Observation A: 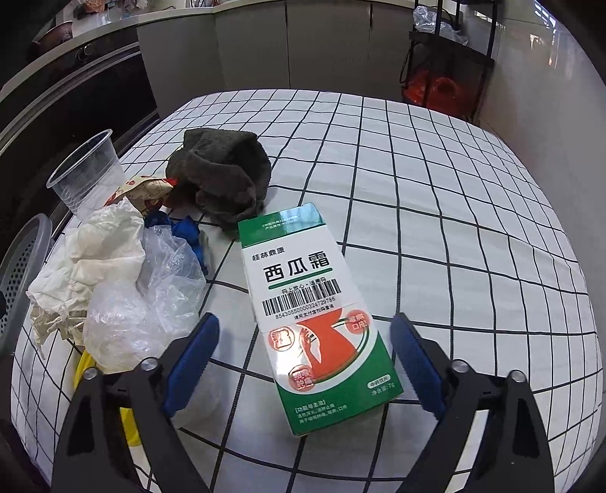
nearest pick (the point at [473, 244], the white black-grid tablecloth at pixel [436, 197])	The point at [473, 244]
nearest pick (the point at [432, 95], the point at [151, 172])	The point at [151, 172]
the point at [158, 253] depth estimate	0.110 m
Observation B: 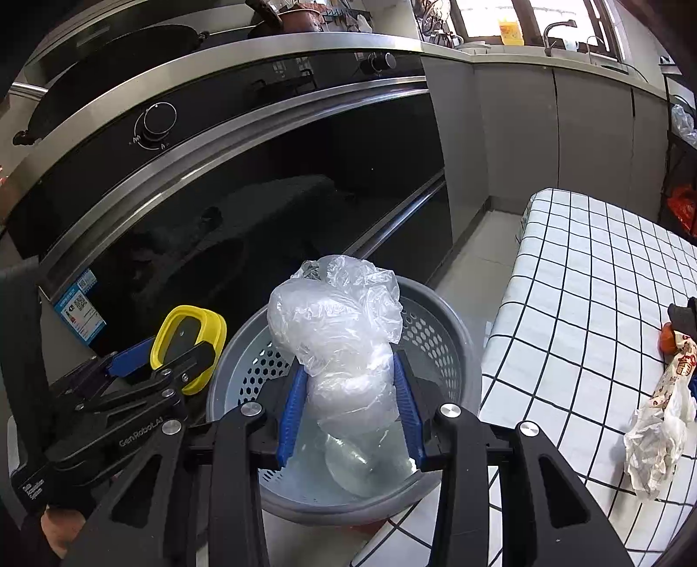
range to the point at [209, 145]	0.267 m
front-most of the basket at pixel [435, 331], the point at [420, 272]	The basket at pixel [435, 331]
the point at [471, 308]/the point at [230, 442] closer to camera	The point at [230, 442]
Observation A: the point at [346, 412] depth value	0.078 m
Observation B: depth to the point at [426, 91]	0.546 m
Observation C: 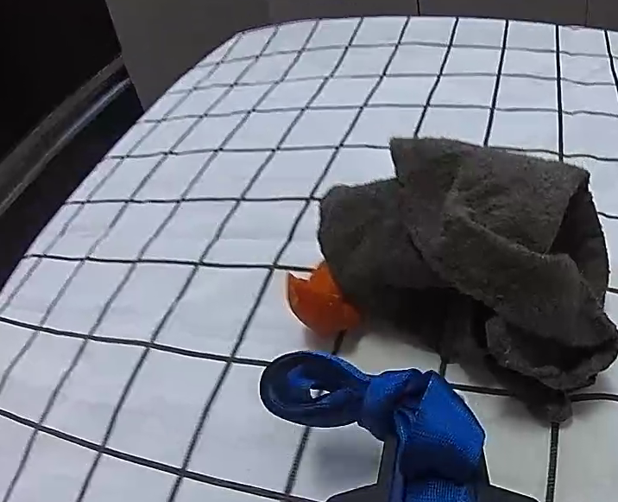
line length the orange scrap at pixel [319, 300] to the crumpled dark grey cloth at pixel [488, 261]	0.065 m
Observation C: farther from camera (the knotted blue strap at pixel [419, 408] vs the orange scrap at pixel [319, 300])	The orange scrap
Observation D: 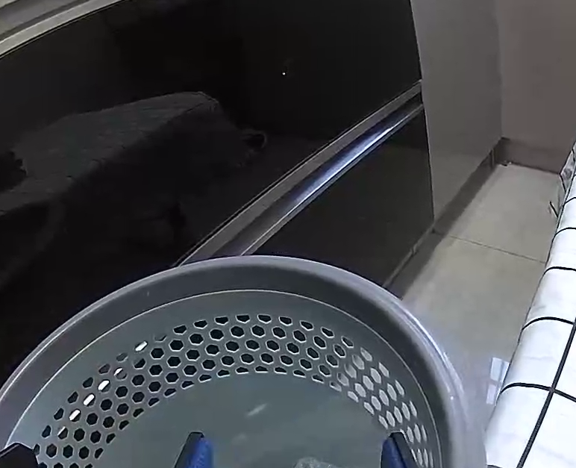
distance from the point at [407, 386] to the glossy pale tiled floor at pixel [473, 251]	0.814 m
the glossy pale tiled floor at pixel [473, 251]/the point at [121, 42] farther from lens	The glossy pale tiled floor at pixel [473, 251]
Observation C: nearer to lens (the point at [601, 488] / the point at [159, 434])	The point at [601, 488]
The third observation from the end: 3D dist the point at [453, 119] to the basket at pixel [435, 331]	0.778 m
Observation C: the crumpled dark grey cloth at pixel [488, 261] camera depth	0.130 m
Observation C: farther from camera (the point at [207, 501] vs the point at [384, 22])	The point at [384, 22]
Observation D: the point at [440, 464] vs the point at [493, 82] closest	The point at [440, 464]
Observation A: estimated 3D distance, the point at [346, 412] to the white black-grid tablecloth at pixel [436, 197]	0.190 m
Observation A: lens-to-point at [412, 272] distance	0.143 m
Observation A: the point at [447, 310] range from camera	0.127 m
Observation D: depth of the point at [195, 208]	0.435 m
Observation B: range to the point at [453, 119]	0.682 m
